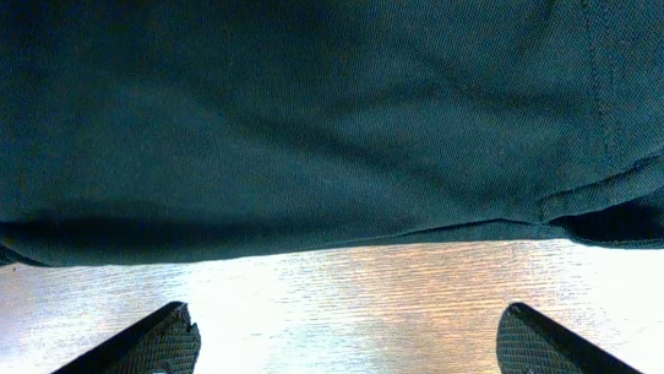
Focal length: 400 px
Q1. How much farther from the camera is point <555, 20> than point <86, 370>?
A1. Looks like 6.2cm.

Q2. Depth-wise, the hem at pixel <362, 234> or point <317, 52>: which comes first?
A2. I'd say point <317, 52>.

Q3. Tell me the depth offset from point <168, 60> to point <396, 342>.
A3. My estimate is 5.4cm.

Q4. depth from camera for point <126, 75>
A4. It's about 18.0cm away.

